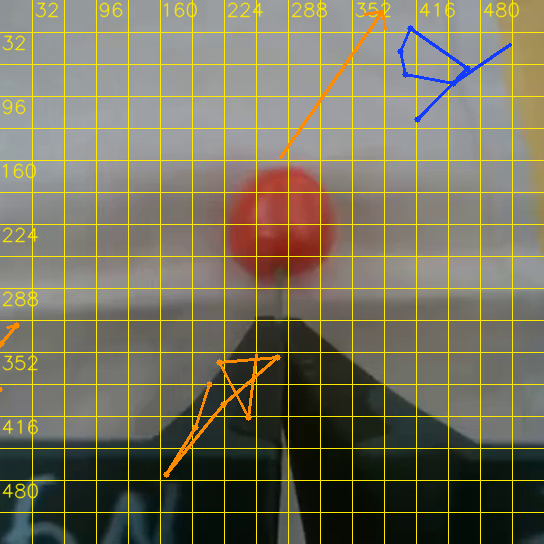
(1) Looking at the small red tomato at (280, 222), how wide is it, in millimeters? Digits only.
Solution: 24
